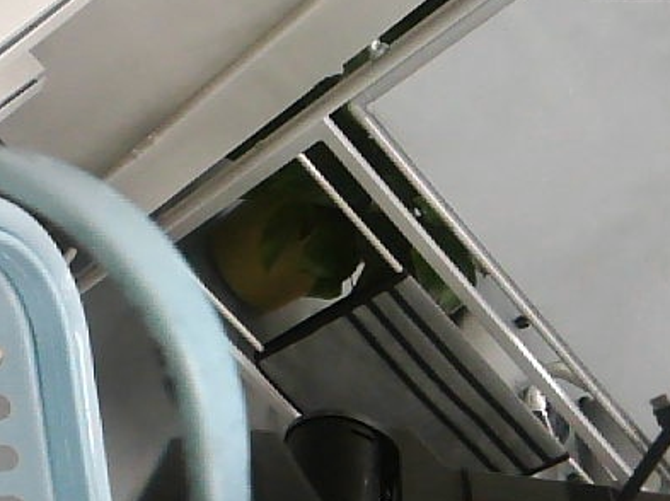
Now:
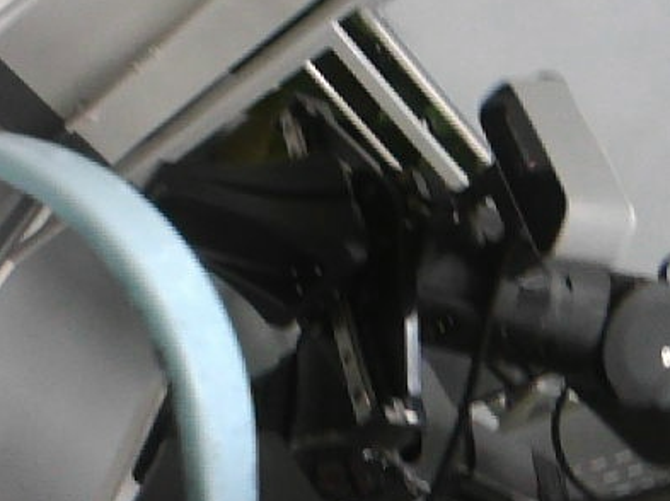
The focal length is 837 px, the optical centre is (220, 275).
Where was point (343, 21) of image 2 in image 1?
[335, 116]
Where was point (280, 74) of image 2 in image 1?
[276, 163]
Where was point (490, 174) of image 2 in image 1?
moved
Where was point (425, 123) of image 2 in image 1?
[415, 212]
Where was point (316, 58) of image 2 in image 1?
[310, 151]
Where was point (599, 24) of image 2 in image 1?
[581, 122]
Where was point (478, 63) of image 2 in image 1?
[465, 157]
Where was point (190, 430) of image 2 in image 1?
moved
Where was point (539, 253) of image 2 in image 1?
moved
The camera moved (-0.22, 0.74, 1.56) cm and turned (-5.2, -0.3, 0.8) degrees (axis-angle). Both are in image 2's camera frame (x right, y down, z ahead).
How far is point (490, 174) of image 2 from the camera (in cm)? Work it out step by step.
Same point in image 1: it moved, so can't triangulate
Depth ≈ 31.4 cm
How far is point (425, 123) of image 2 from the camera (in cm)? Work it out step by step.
Same point in image 1: (415, 212)
Lens distortion: small
Without the rotation = (415, 212) rotated by (5.2, 0.3, -0.8) degrees = (420, 132)
Disparity in y = 132 - 123 = 9 px, too small to triangulate
Depth ≈ 106.5 cm
